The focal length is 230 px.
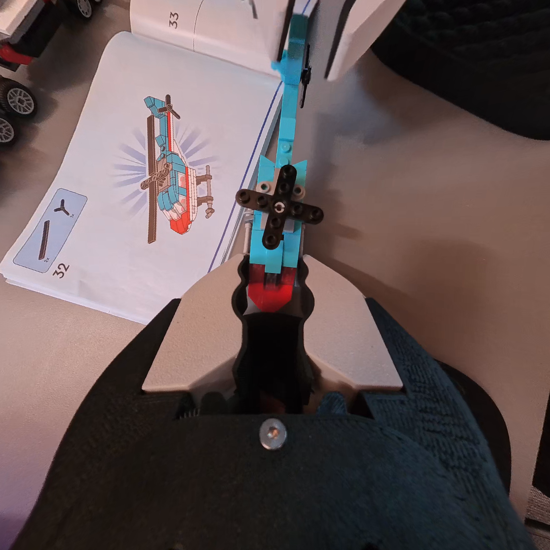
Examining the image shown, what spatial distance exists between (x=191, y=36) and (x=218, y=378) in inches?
9.35

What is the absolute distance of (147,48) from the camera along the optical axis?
170 millimetres

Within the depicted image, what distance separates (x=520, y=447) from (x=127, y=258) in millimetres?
272

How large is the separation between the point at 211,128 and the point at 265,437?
0.615 feet

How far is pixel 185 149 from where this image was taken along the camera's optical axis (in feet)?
0.54

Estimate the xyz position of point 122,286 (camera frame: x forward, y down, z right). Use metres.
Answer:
(0.148, 0.007, -0.098)

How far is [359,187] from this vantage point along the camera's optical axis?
0.16 metres

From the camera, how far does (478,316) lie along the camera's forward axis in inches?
6.02

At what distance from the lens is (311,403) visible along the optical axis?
128 millimetres

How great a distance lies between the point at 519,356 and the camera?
0.15 m

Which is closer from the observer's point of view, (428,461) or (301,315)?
(428,461)

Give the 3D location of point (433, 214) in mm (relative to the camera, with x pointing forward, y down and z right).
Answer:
(163, -43, 112)

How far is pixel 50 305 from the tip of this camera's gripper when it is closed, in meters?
0.14

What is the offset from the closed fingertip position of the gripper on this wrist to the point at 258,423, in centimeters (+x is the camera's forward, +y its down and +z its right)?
(-9.3, 4.2, -0.3)

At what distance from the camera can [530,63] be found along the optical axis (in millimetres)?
160

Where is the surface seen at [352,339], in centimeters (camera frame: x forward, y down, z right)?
(7.5, 2.1, 2.5)

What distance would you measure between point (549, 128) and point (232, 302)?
0.833ft

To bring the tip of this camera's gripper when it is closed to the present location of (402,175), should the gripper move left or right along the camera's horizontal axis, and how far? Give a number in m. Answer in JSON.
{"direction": "right", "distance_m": 0.093}

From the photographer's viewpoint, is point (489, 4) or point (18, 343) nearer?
point (18, 343)

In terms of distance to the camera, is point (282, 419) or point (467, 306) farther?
point (467, 306)

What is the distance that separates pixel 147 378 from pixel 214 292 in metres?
0.04

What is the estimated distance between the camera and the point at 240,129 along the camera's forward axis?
0.17 meters

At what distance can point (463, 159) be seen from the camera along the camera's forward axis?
170 millimetres

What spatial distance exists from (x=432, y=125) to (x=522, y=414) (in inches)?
8.06

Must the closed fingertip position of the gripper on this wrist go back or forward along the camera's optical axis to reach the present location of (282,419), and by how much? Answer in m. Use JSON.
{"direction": "back", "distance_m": 0.092}

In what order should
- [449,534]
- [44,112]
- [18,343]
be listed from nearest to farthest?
[449,534] < [18,343] < [44,112]

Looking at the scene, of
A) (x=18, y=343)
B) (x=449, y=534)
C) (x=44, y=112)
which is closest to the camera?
(x=449, y=534)
